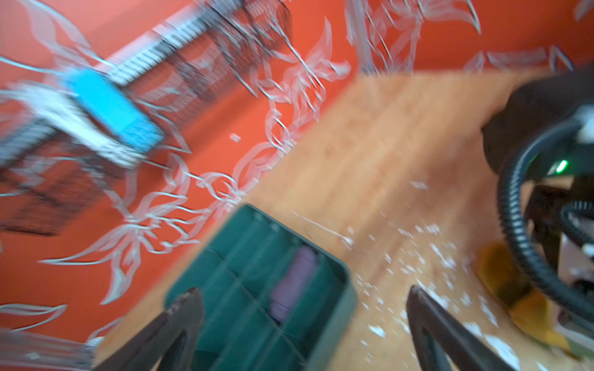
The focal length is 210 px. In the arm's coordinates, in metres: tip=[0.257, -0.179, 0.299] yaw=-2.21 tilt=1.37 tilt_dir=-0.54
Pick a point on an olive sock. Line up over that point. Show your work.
Olive sock: at (514, 289)
Where the gripper would land: below the image
Offset right in the image ≈ 0.168 m
Offset up in the image ≈ 0.071 m
Image right, in the arm's axes = (cos(yaw), sin(yaw)) = (cos(-2.21), sin(-2.21)) = (-0.597, -0.803)
Image up, in the arm's axes = (-sin(yaw), cos(yaw)) = (0.803, -0.597)
Move = offset right * image right + offset up * image up = 0.168 * (-0.597, -0.803) + 0.071 * (0.803, -0.597) = (-0.043, -0.177) m
New position = tip + move = (0.257, -0.179) + (-0.043, -0.177) = (0.214, -0.356) m
Distance to move = sqrt((-0.043)^2 + (-0.177)^2) = 0.182 m
Lined up to begin with (within 0.02 m)? 0.182 >= 0.02, so no
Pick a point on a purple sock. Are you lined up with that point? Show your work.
Purple sock: at (295, 286)
Where the gripper would land: below the image
Offset right in the image ≈ -0.103 m
Offset up in the image ≈ 0.110 m
Image right, in the arm's axes = (cos(yaw), sin(yaw)) = (cos(-2.21), sin(-2.21)) = (-0.597, -0.803)
Image up, in the arm's axes = (-sin(yaw), cos(yaw)) = (0.803, -0.597)
Move = offset right * image right + offset up * image up = -0.103 * (-0.597, -0.803) + 0.110 * (0.803, -0.597) = (0.150, 0.017) m
New position = tip + move = (0.257, -0.179) + (0.150, 0.017) = (0.407, -0.162) m
Distance to move = sqrt(0.150^2 + 0.017^2) = 0.151 m
Lined up (within 0.02 m)? 0.151 >= 0.02, so no
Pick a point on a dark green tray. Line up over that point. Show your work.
Dark green tray: at (347, 289)
Where the gripper would land: below the image
Offset right in the image ≈ -0.020 m
Offset up in the image ≈ 0.082 m
Image right, in the arm's axes = (cos(yaw), sin(yaw)) = (cos(-2.21), sin(-2.21)) = (-0.597, -0.803)
Image up, in the arm's axes = (-sin(yaw), cos(yaw)) = (0.803, -0.597)
Move = offset right * image right + offset up * image up = -0.020 * (-0.597, -0.803) + 0.082 * (0.803, -0.597) = (0.078, -0.033) m
New position = tip + move = (0.257, -0.179) + (0.078, -0.033) = (0.335, -0.212) m
Distance to move = sqrt(0.078^2 + (-0.033)^2) = 0.085 m
Lined up to begin with (within 0.02 m)? 0.085 >= 0.02, so no
